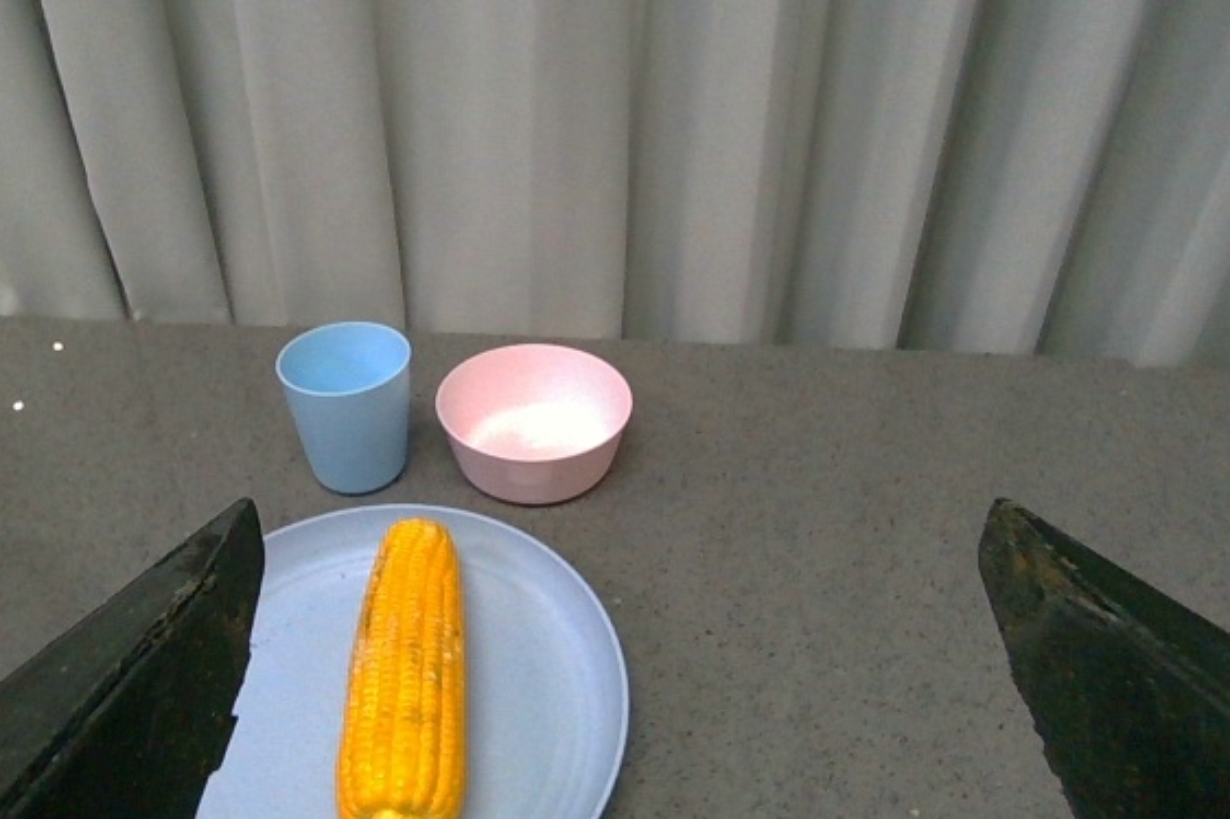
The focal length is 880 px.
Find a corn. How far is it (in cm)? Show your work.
Position in the image: (403, 725)
Edges: (349, 679), (462, 679)
Size in pixels = 462 - 349 = 113 px
Actual size ≈ 4.7 cm
Depth = focal length * actual size / size in pixels = 880 * 4.7 / 113 = 36.6 cm
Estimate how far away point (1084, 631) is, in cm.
8.0
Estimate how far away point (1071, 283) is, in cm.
67.2
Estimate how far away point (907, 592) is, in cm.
45.5
